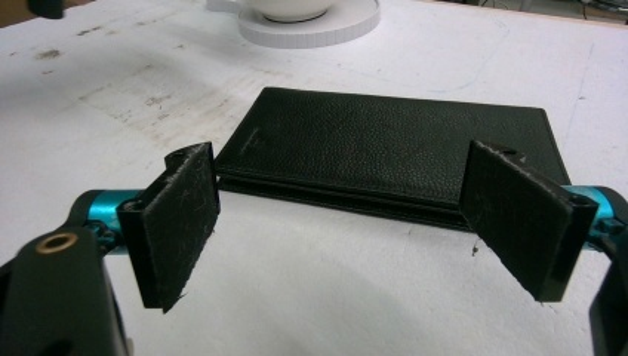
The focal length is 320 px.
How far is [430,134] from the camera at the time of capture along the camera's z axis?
0.612 ft

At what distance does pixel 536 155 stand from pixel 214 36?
0.34 meters

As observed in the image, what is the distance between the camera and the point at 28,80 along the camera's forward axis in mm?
324

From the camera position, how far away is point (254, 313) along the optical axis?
0.454 ft

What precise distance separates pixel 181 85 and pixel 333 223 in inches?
8.25

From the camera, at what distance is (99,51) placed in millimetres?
365

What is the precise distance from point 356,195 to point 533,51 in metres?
0.25

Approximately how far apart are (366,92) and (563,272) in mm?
210

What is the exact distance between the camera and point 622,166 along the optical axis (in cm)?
18.3

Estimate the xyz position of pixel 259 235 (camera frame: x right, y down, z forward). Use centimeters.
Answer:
(-2.8, 3.0, 16.7)

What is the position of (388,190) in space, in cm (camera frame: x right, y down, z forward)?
(3.8, 0.7, 16.1)

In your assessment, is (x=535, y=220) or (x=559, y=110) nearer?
(x=535, y=220)

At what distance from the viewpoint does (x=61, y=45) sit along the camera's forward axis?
390 mm

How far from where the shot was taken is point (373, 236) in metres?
0.16

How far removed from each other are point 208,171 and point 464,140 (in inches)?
5.66

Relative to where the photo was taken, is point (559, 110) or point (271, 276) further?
point (559, 110)

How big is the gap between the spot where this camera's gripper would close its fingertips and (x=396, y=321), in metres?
0.06

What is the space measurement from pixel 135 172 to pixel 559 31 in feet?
1.31

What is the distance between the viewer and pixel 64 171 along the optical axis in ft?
0.71

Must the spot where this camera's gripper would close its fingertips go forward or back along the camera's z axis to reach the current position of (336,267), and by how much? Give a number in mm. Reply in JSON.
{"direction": "forward", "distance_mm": 39}

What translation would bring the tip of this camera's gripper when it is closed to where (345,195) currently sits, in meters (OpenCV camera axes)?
(0.008, 0.003, 0.055)

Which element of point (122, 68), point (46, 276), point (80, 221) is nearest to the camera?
point (46, 276)

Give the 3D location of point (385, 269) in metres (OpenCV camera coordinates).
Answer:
(0.033, 0.042, 0.149)

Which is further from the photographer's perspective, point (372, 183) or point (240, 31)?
point (240, 31)

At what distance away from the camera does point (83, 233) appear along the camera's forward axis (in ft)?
0.22

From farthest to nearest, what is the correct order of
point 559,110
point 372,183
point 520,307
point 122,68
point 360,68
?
point 122,68
point 360,68
point 559,110
point 372,183
point 520,307

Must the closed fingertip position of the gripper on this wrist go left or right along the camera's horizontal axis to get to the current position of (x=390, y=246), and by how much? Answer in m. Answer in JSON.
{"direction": "right", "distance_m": 0.029}
